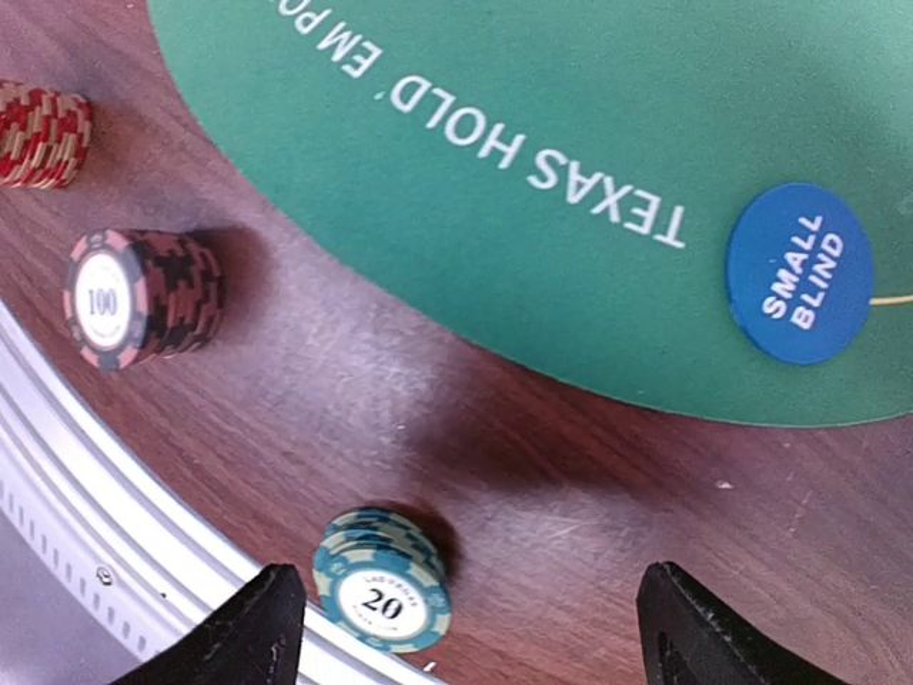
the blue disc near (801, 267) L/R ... right
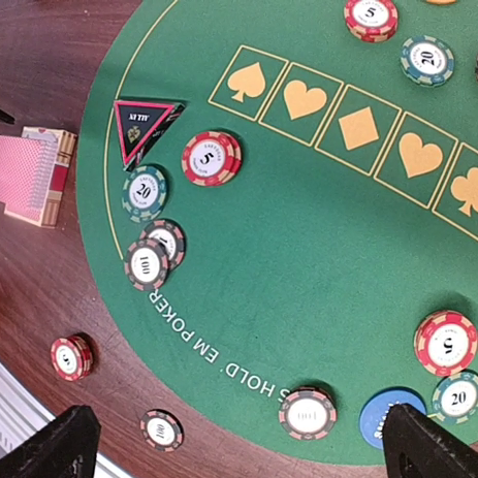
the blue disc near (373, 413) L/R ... right
